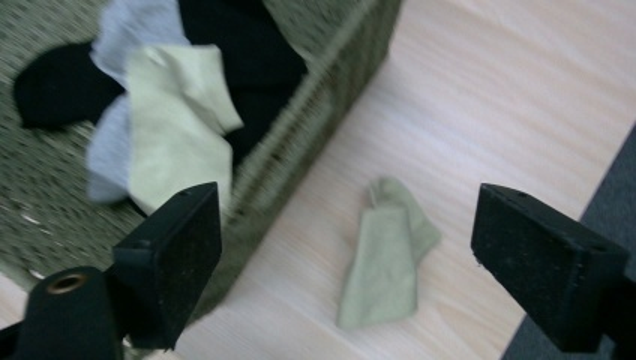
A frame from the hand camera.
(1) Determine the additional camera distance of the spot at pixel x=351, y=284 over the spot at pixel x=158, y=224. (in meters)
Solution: About 0.153 m.
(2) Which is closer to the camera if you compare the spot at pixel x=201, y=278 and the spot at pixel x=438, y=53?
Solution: The spot at pixel x=201, y=278.
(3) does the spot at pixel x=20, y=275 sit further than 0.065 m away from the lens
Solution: Yes.
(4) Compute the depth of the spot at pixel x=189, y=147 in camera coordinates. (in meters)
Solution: About 0.246 m.
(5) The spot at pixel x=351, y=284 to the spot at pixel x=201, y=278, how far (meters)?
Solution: About 0.158 m.
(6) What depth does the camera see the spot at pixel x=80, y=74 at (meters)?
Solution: About 0.277 m.
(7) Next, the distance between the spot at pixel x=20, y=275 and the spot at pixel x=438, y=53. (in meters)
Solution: About 0.311 m.
